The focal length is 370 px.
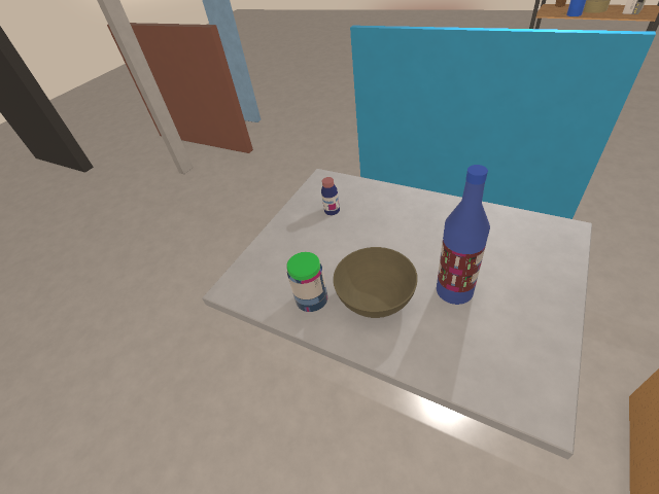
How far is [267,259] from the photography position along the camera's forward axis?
36.36 inches

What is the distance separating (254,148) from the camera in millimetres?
2676

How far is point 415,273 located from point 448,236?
0.388 feet

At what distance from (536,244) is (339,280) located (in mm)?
465

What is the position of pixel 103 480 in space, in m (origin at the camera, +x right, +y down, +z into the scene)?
(-0.751, 0.775, 1.243)

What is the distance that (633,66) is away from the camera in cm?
90.7

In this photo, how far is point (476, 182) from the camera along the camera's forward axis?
22.92 inches

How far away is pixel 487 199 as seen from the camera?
134.4 centimetres

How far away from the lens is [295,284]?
73.5 cm

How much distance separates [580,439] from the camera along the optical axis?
1163mm

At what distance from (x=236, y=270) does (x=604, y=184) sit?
2024mm

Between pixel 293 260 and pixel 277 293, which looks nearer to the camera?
pixel 293 260

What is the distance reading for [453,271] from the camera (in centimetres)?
70.4

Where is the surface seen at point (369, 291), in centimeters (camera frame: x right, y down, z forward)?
(8.6, 9.7, 81.3)

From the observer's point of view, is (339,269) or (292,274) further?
(339,269)

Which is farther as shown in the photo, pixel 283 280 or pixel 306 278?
pixel 283 280

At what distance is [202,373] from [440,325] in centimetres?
108.7

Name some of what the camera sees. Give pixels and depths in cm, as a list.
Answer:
- jar (307, 281): 72.5 cm
- bowl (375, 281): 82.8 cm
- bottle (463, 241): 64.3 cm
